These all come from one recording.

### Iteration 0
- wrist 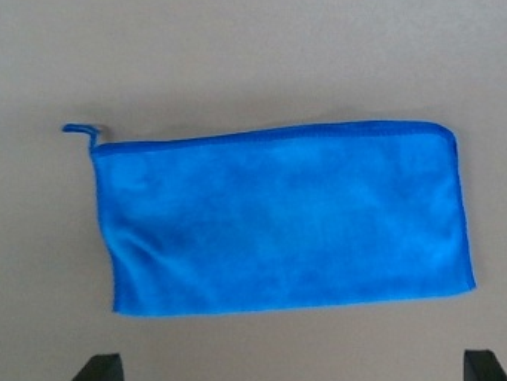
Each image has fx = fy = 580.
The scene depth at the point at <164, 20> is 17.5 inches.

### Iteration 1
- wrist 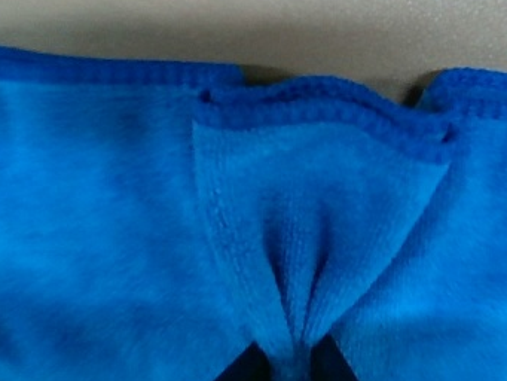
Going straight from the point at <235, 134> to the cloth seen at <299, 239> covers 1.2 inches.
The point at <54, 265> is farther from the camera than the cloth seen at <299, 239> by 0.9 inches.

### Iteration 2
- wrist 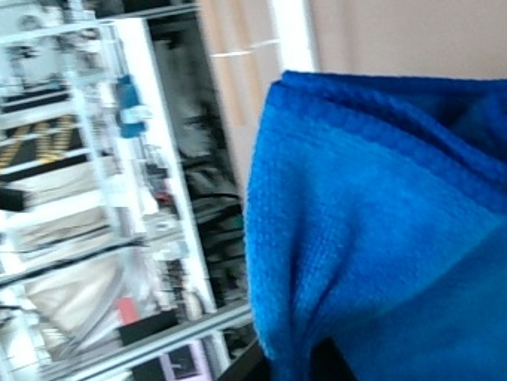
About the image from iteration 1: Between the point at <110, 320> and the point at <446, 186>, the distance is 3.9 inches.

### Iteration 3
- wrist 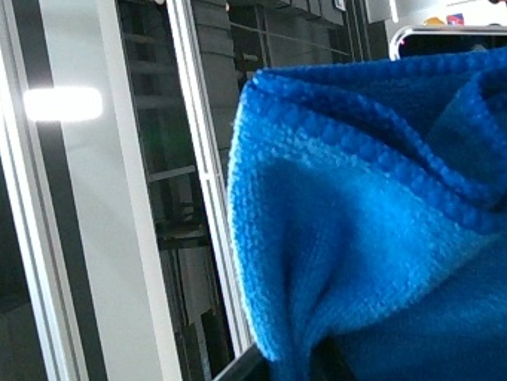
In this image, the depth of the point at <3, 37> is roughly 36.1 inches.
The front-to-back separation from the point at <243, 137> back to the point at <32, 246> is 33.2 inches.
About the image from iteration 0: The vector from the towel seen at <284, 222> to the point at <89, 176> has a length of 6.3 inches.
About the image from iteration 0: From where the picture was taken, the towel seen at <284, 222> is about 18.3 inches away.

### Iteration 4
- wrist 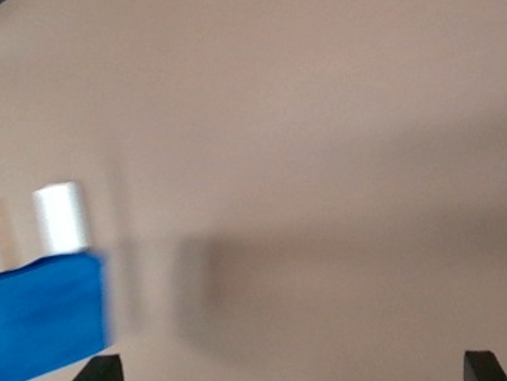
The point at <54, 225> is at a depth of 34.3 inches.
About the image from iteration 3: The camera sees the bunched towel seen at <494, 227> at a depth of 4.7 inches.
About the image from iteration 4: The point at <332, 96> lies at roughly 20.0 inches from the camera.
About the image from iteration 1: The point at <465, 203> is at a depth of 5.5 inches.
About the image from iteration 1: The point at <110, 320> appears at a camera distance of 6.6 inches.
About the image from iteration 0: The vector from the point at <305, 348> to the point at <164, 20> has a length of 11.4 inches.
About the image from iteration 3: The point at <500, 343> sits 5.4 inches from the camera.
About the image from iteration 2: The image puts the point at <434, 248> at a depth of 5.3 inches.
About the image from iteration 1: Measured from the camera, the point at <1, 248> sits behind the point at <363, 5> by 1.1 inches.
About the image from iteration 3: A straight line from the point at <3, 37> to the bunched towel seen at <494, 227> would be 36.9 inches long.
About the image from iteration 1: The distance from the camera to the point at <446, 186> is 5.5 inches.
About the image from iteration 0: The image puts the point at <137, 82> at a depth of 18.1 inches.
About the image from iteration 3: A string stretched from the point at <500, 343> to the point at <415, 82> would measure 2.6 inches.
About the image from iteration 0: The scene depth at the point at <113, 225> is 19.0 inches.
